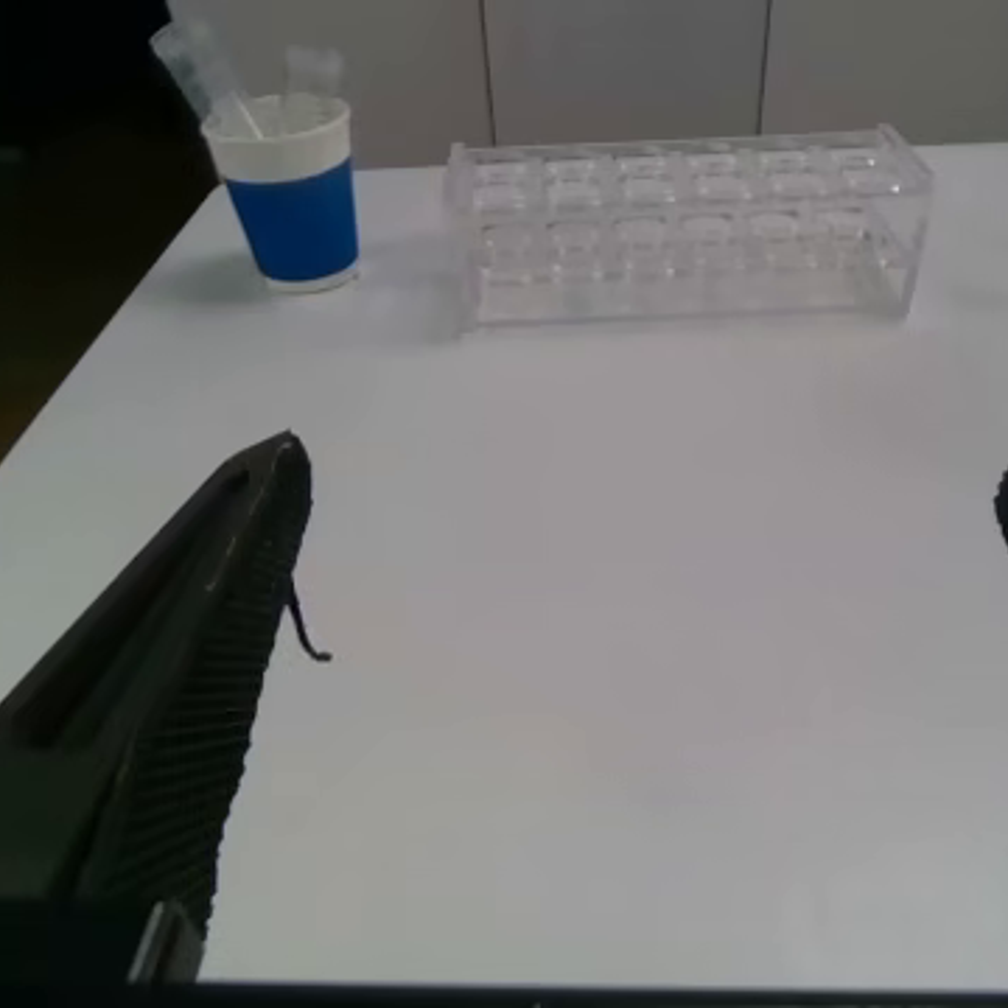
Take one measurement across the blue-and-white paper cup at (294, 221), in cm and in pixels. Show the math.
True span ≈ 8.7 cm
Opposite edges: (278, 134), (307, 291)
Span in the image = √((307 − 278)² + (291 − 134)²) = 160 px
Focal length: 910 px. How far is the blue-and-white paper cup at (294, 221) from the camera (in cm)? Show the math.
Distance = focal length × true span / span in the image = 910 × 8.7 / 160 = 49.5 cm
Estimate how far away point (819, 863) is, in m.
0.254
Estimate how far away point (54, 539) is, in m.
0.370
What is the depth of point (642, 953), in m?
0.238
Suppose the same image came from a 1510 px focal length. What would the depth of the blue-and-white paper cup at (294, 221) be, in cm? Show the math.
Distance = focal length × true span / span in the image = 1510 × 8.7 / 160 = 82.1 cm
